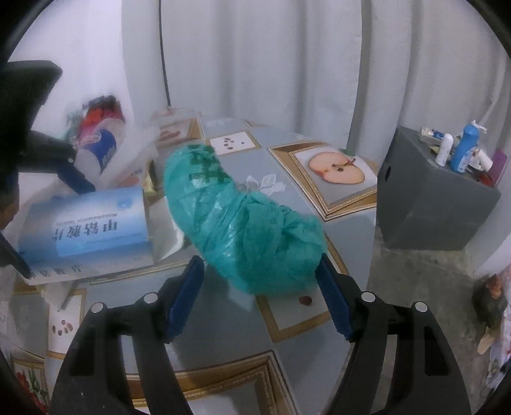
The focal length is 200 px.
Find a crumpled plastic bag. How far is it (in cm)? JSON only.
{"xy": [242, 223], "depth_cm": 11.1}
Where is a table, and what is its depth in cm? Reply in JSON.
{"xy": [319, 360], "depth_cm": 9.4}
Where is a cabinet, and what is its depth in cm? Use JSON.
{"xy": [428, 204], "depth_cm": 49.4}
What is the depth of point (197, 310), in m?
0.124
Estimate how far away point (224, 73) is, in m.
0.864
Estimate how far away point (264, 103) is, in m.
0.904
